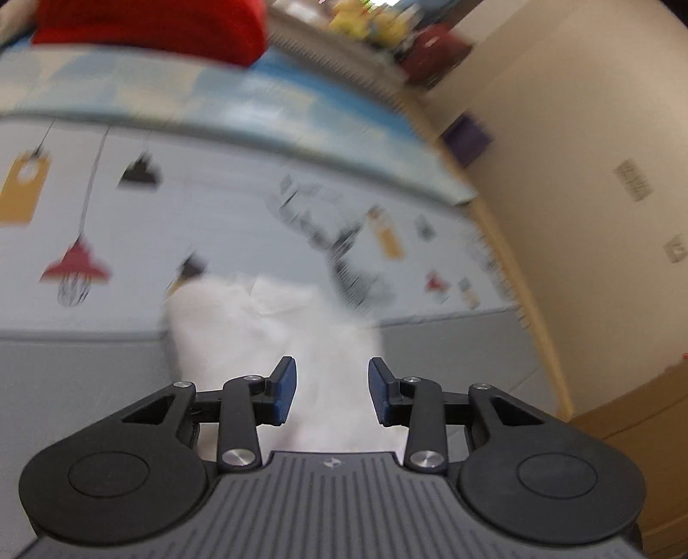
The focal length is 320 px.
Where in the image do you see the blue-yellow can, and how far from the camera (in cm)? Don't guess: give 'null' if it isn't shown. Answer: null
Estimate the real-world distance between the spot at pixel [182, 392] and the beige wall at [580, 128]. Answer in cm. Reply in plain English. Don't guess: give 'null' if it isn't shown. Answer: Going straight from the spot at pixel [182, 392] to the beige wall at [580, 128] covers 161.0 centimetres.
Find a pale grey bed sheet and give the pixel. Don't guess: give 'null' if it isn't shown. Answer: [86, 357]
Which has the larger distance to the camera, the spot at pixel [382, 44] or the spot at pixel [145, 105]? Reply in plain English. Answer: Between the spot at pixel [382, 44] and the spot at pixel [145, 105], the object deeper in the scene is the spot at pixel [382, 44].
